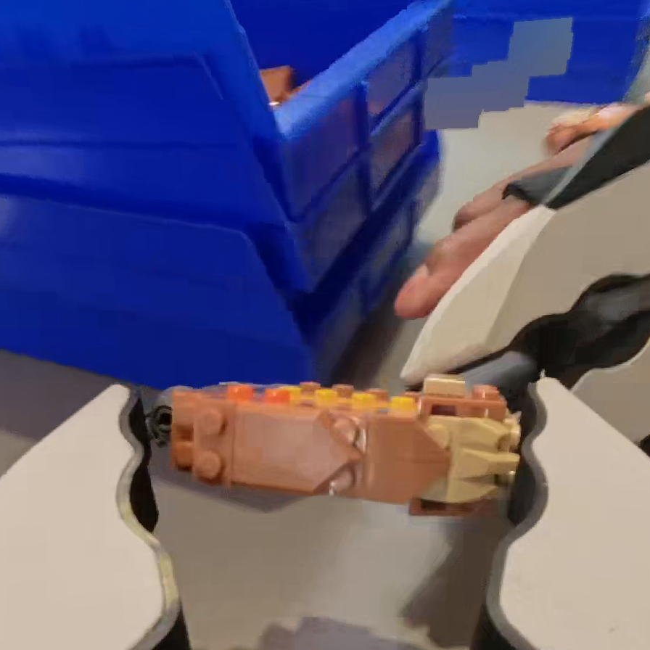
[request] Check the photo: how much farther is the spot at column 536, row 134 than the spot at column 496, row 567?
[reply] About 0.442 metres
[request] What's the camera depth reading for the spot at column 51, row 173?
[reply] About 0.219 metres
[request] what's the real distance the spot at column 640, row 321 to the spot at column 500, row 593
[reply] About 0.120 metres
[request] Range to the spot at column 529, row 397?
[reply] About 0.115 metres
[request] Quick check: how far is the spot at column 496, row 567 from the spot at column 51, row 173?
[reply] About 0.205 metres
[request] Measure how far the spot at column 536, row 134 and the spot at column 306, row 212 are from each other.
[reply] About 0.384 metres
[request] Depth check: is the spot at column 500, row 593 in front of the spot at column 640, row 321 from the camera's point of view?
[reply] Yes
